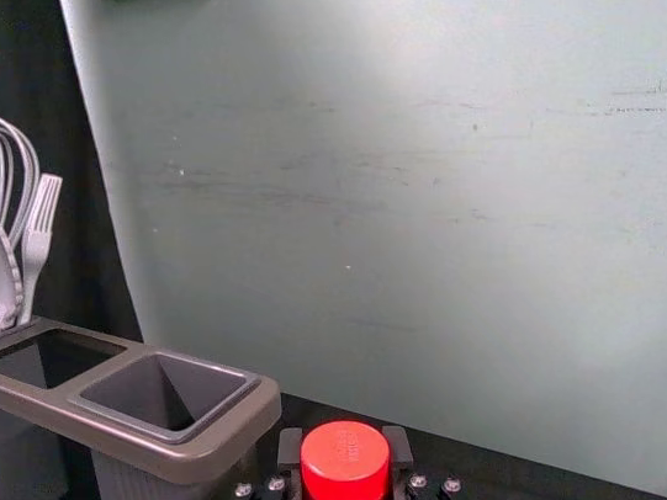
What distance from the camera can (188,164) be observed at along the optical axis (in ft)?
2.779

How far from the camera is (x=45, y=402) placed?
18.9 cm

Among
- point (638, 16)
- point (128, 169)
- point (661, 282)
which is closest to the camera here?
point (638, 16)

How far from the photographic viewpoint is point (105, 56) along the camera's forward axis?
0.852 m

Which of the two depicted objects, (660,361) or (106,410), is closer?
(106,410)

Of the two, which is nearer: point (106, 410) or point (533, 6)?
point (106, 410)

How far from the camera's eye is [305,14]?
67.7cm

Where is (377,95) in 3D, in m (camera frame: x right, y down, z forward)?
(0.060, -0.210, 0.670)

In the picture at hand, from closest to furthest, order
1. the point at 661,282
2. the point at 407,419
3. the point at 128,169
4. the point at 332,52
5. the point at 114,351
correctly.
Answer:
the point at 114,351, the point at 661,282, the point at 332,52, the point at 407,419, the point at 128,169

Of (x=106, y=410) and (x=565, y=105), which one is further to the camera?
(x=565, y=105)

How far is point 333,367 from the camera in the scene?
843mm

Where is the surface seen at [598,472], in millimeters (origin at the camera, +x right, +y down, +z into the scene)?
(377, 317, 694)

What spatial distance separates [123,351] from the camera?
232mm

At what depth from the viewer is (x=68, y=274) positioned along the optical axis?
2.894 feet

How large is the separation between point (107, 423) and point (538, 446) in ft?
2.318

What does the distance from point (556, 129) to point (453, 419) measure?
1.493 ft

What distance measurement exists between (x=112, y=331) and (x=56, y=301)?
0.120 meters

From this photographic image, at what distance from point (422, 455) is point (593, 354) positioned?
370 mm

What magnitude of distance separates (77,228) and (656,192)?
2.944 feet

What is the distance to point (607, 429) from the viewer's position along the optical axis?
67.0cm

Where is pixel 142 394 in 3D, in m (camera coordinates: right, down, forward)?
(-0.090, 0.068, 0.222)

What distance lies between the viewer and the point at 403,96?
25.83 inches

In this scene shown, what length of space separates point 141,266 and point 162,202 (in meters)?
0.165
